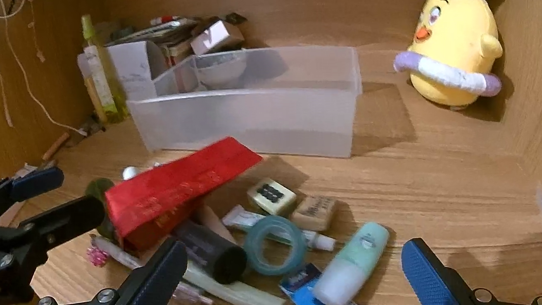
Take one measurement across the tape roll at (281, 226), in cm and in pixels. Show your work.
Actual size: about 3.9 cm
Edge pixels: (266, 216), (284, 274)
Apparent size = sqrt((284 - 266)^2 + (274 - 216)^2) = 61 px
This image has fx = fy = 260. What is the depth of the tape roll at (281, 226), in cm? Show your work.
Distance = focal length * actual size / apparent size = 260 * 3.9 / 61 = 16.6 cm
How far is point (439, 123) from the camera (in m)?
0.292
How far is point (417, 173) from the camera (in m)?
0.226
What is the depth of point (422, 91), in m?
0.314
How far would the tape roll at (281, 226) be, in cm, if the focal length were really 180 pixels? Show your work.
Distance = focal length * actual size / apparent size = 180 * 3.9 / 61 = 11.5 cm
